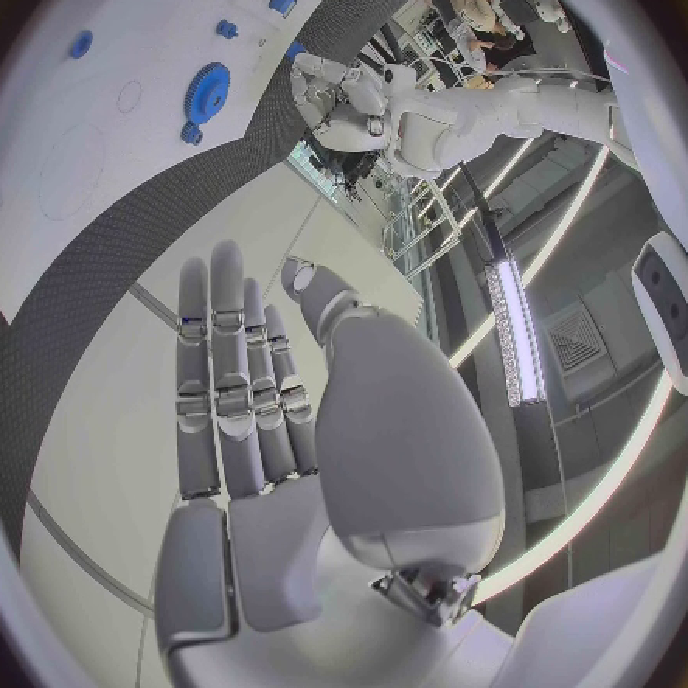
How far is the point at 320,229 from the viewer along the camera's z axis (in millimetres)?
925

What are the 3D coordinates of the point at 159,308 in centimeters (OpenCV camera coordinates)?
(-72.5, -11.7, 62.4)

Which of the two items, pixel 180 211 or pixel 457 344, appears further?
pixel 457 344

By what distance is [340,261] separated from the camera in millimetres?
981

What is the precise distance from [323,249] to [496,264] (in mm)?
713

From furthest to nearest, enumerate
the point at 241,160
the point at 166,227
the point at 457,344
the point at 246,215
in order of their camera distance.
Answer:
the point at 457,344 > the point at 246,215 > the point at 241,160 > the point at 166,227

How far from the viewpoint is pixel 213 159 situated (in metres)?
0.241

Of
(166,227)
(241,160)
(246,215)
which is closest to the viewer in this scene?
(166,227)

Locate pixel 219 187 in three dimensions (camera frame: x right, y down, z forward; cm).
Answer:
(-24.3, -25.1, 32.6)

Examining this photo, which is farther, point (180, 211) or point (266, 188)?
point (266, 188)

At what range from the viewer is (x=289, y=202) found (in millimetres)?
853

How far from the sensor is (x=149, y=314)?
0.595 metres

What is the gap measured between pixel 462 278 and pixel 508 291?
1.959 metres

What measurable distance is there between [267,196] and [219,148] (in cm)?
65.2

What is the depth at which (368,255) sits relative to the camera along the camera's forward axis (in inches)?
40.82

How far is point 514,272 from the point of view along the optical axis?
1.592 ft

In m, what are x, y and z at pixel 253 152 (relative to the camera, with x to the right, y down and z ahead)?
(-0.193, -0.337, 0.360)

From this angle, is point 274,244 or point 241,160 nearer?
point 241,160

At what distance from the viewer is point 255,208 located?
0.790 m

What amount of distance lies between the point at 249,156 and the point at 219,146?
0.462ft

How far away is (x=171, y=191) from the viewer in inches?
7.61

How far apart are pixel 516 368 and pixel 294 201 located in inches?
38.81

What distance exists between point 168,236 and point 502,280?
0.793m
